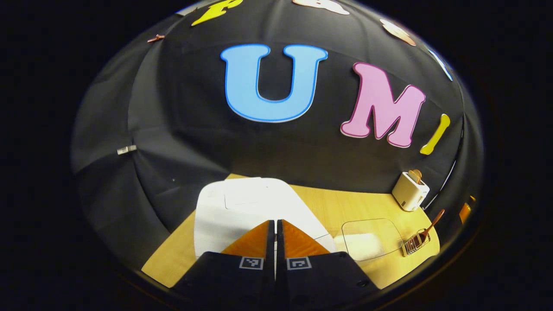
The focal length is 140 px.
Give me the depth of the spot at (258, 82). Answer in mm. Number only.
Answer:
373
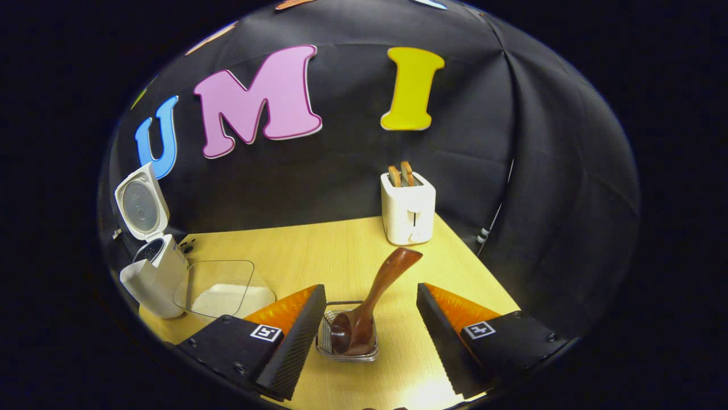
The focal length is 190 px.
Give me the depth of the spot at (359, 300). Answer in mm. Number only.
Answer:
325
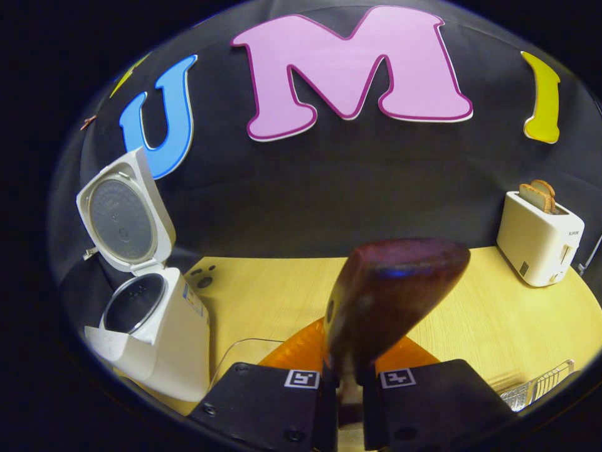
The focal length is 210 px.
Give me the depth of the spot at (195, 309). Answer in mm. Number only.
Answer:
294
